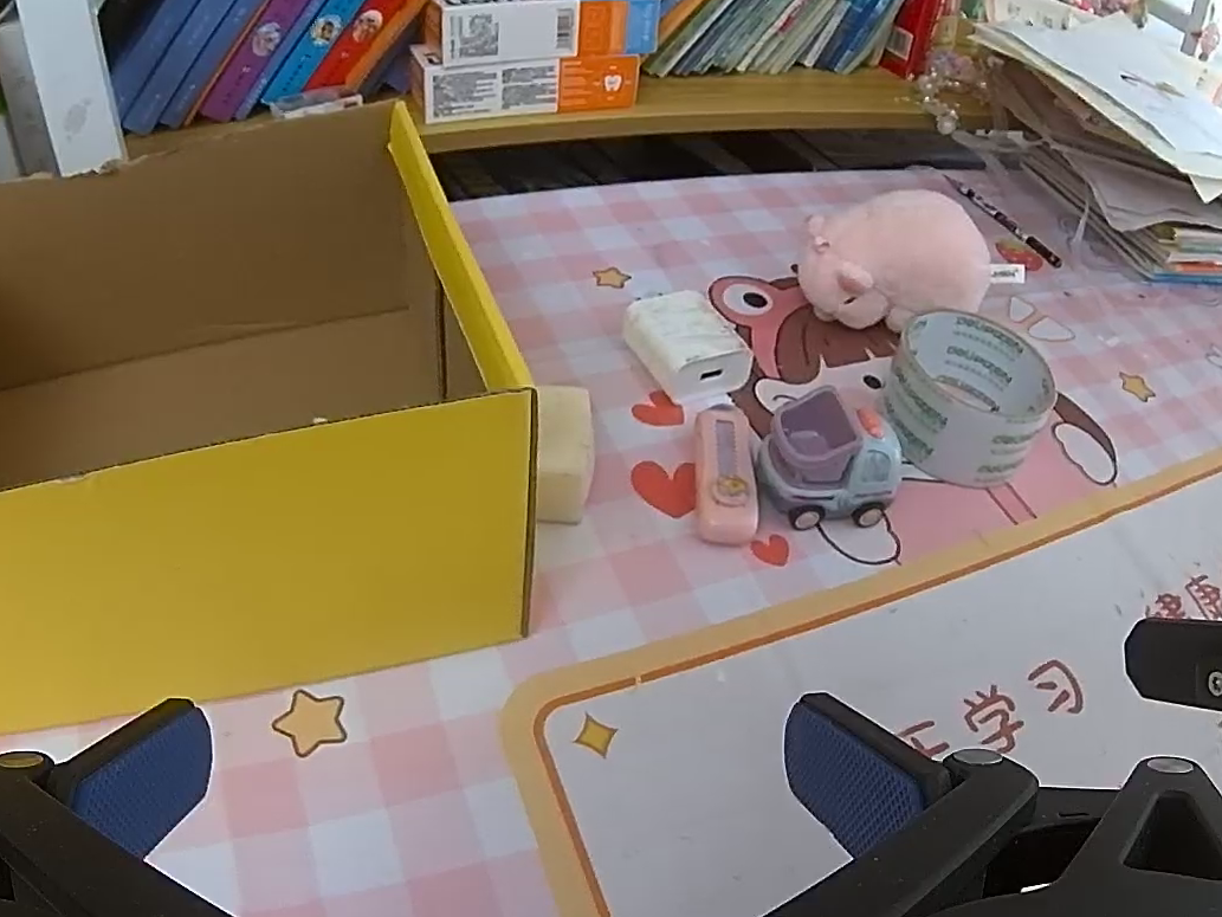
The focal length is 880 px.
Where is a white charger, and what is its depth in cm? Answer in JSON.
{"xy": [683, 347], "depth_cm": 39.4}
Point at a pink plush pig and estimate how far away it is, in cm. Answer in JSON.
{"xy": [902, 258], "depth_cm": 40.7}
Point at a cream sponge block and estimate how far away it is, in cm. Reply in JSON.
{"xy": [564, 453], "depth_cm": 34.1}
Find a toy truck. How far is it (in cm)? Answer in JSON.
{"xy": [831, 463], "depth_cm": 33.1}
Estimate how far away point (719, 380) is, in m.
0.403
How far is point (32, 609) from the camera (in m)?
0.239
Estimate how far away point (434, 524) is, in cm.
25.7
